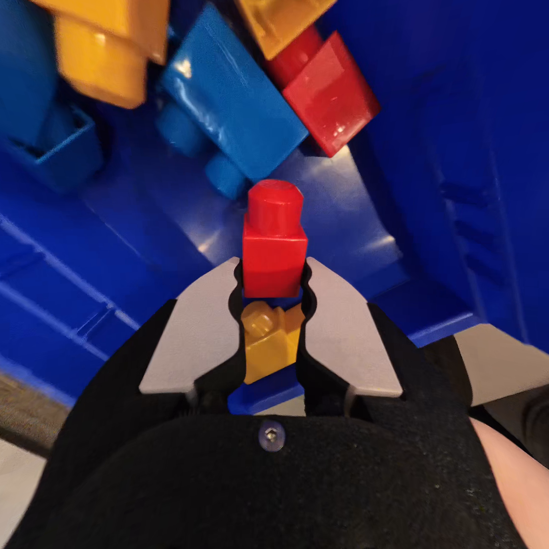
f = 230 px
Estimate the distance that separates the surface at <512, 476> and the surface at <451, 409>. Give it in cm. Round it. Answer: 28 cm.
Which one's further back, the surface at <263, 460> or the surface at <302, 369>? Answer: The surface at <302, 369>.
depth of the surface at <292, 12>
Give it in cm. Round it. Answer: 9 cm.
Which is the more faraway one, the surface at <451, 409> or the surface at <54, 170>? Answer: The surface at <54, 170>.
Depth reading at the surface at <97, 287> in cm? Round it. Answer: 14 cm.
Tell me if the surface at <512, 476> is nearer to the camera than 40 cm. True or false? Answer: True.
